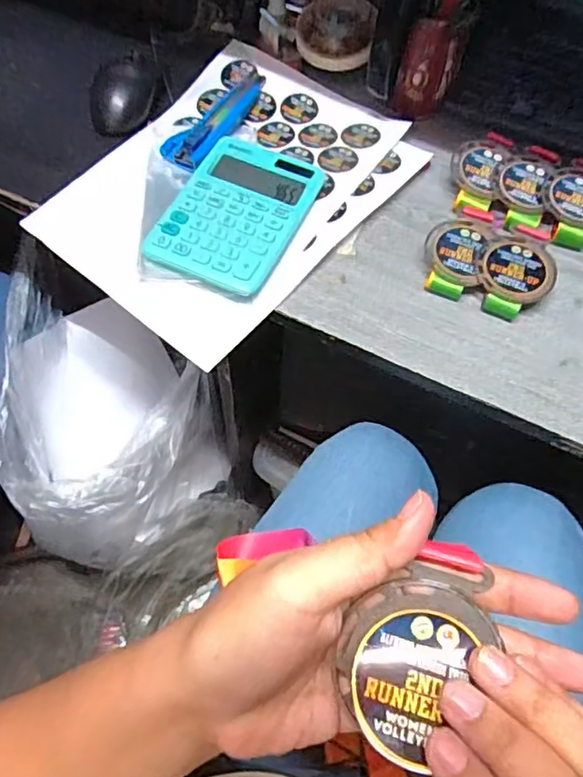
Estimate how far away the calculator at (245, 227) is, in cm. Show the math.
Opposite edges: (271, 151), (194, 280)
Actual size ≈ 12.6 cm
Apparent size = √((271 − 194)² + (280 − 151)²) = 150 px
Focal length ≈ 580 px
Distance from the camera = focal length × actual size ÷ apparent size = 580 × 12.6 ÷ 150 = 48.7 cm
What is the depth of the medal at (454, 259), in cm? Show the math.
Opposite edges: (457, 218), (457, 300)
Actual size ≈ 6.7 cm
Apparent size = 300 − 218 = 82 px
Distance from the camera = focal length × actual size ÷ apparent size = 580 × 6.7 ÷ 82 = 47.4 cm
